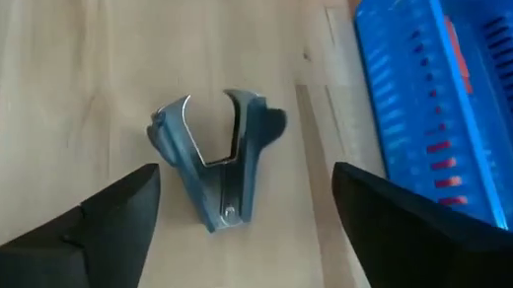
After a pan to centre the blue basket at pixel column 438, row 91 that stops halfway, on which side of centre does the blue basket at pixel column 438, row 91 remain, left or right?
Right.
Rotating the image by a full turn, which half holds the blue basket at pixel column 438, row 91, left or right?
Right.
